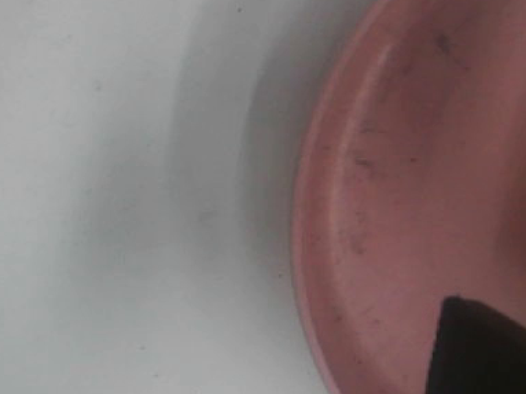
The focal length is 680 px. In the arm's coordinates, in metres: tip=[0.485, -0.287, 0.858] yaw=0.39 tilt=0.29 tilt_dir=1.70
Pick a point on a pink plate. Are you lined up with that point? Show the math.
Pink plate: at (401, 227)
Spot straight below the gripper: (151, 248)
Error right in the picture ≈ 0.078 m
Error up in the picture ≈ 0.007 m
Picture right, in the arm's axes = (cos(yaw), sin(yaw)) = (cos(0.39), sin(0.39)) = (0.925, 0.380)
Picture up, in the arm's axes = (-sin(yaw), cos(yaw)) = (-0.380, 0.925)
Move = error right × picture right + error up × picture up = 0.078 × (0.925, 0.380) + 0.007 × (-0.380, 0.925) = (0.069, 0.036) m
New position = tip + move = (0.485, -0.287) + (0.069, 0.036) = (0.554, -0.251) m
Distance to move = √(0.069² + 0.036²) = 0.078 m
Lined up (within 0.02 m)? 0.078 ≥ 0.02, so no
